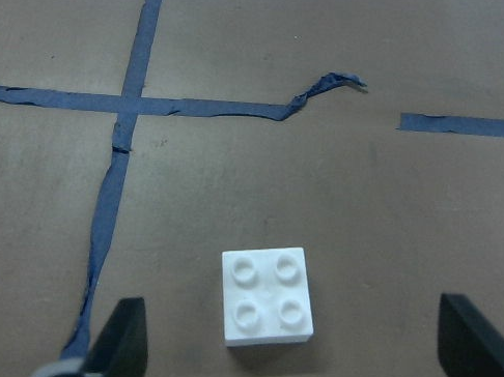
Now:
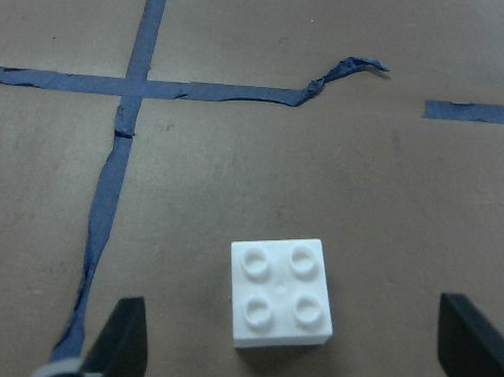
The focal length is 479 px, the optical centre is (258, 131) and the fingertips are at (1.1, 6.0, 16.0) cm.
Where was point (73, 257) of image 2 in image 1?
[77, 266]
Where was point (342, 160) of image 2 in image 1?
[324, 171]
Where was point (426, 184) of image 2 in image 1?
[400, 193]
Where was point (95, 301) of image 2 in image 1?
[99, 306]
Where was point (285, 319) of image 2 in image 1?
[271, 321]
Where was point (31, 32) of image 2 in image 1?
[31, 52]
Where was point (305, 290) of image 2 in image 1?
[289, 294]
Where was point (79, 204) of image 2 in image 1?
[81, 217]
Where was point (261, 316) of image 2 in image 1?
[250, 319]
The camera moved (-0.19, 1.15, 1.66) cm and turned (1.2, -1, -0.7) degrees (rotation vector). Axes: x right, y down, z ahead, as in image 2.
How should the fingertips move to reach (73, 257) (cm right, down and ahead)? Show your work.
In image 1: (77, 266)
Lens distortion: small
Corrected for the turn = (77, 266) rotated by (-1.2, 1, 0.7) degrees = (84, 274)
Parallax in y = 274 - 257 = 17 px
Pixels from centre = 274 - 131 = 143 px
Depth = (focal length × move down - pixels from centre × move ahead) / parallax = (479 × 1.15 - 143 × 1.66) / 17 = (550.85 - 237.38) / 17 = 313.47 / 17 = 18.4 cm
Right of the camera = (x - centre x) × depth / focal length = (73 - 258) × 18.4 / 479 = -7.1 cm
Down from the camera = (y - centre y) × depth / focal length = (257 - 131) × 18.4 / 479 = 4.8 cm
Offset = (right, down, depth) - fingertips = (-7.1, 4.8, 18.4) - (1.1, 6.0, 16.0) = (-8.2, -1.2, 2.4) cm
Would closing now pinch that exact spot? no
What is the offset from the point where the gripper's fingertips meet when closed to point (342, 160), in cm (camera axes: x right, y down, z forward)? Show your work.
In image 1: (324, 171)
Lens distortion: small
Corrected for the turn = (324, 171) rotated by (-1.2, 1, 0.7) degrees = (332, 182)
Parallax in y = 182 - 160 = 22 px
Pixels from centre = 182 - 131 = 51 px
Depth = (focal length × move down - pixels from centre × move ahead) / parallax = (479 × 1.15 - 51 × 1.66) / 22 = (550.85 - 84.66) / 22 = 466.19 / 22 = 21.2 cm
Right of the camera = (x - centre x) × depth / focal length = (342 - 258) × 21.2 / 479 = 3.7 cm
Down from the camera = (y - centre y) × depth / focal length = (160 - 131) × 21.2 / 479 = 1.3 cm
Offset = (right, down, depth) - fingertips = (3.7, 1.3, 21.2) - (1.1, 6.0, 16.0) = (2.6, -4.7, 5.2) cm
Would closing now pinch that exact spot? no
